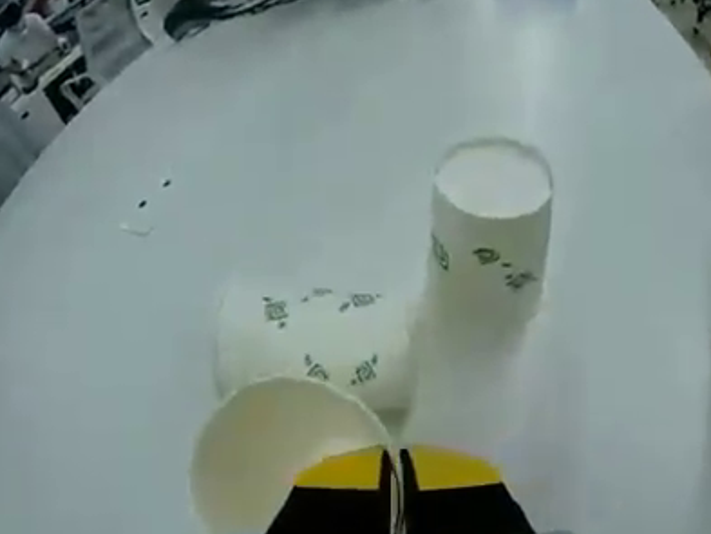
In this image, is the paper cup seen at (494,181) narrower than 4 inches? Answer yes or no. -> Yes
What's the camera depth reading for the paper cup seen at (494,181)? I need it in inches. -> Maybe 6.1 inches.
